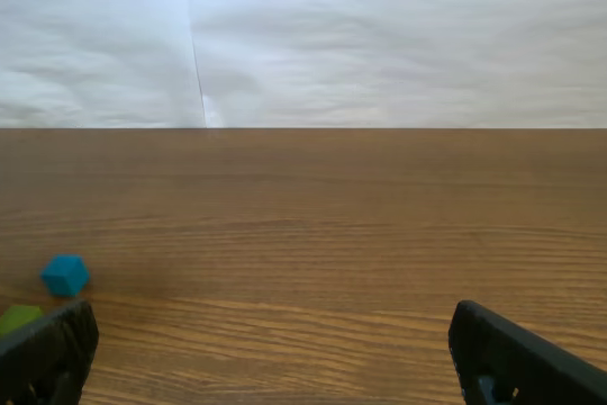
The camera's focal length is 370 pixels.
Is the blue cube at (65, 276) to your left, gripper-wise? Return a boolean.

True

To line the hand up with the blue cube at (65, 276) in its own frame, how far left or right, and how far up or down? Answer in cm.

Left by 19.0 centimeters; down by 13.8 centimeters

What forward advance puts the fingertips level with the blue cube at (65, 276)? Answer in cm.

18.4 centimeters

